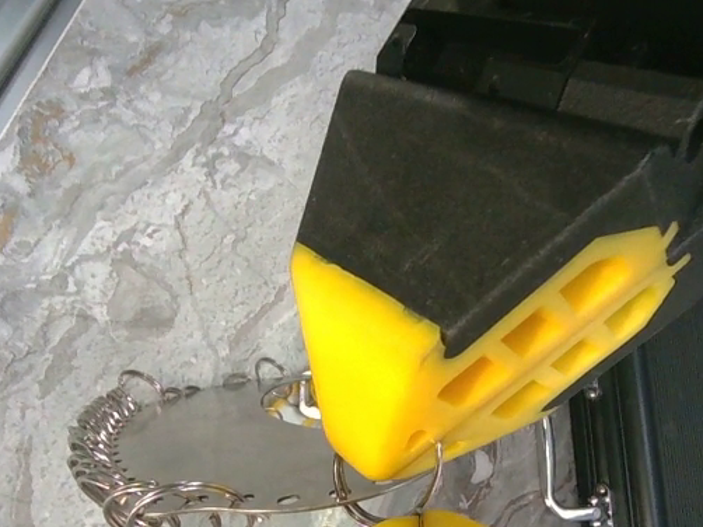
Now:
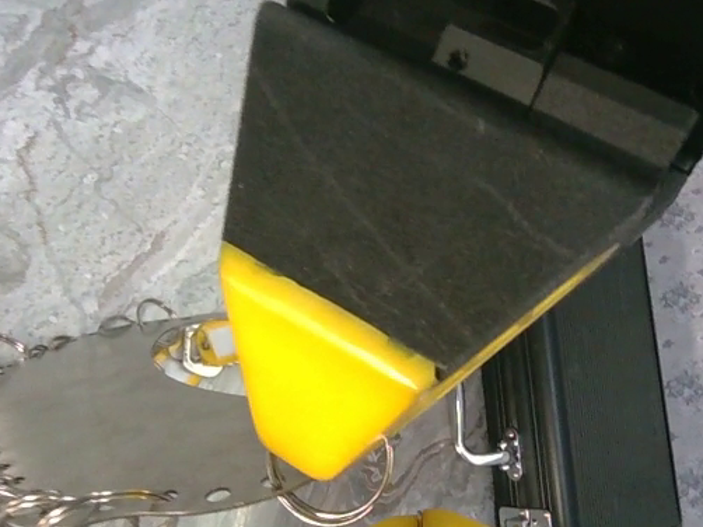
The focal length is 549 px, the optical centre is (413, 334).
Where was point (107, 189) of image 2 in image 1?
[241, 248]
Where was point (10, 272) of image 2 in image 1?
[163, 318]
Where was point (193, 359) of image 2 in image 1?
[308, 403]
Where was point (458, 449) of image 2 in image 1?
[547, 502]
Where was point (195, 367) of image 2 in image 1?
[309, 411]
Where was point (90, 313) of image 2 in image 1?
[222, 355]
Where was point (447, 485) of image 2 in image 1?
out of view
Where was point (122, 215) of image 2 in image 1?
[252, 270]
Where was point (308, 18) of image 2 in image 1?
moved
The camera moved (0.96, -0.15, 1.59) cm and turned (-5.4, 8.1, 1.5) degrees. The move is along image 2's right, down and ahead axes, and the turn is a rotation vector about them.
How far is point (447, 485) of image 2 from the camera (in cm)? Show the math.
Match in image 1: out of view, so can't triangulate
Depth ~ 37.0 cm
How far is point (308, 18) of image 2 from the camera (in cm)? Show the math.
Match in image 1: it moved, so can't triangulate
Depth ~ 7.3 cm
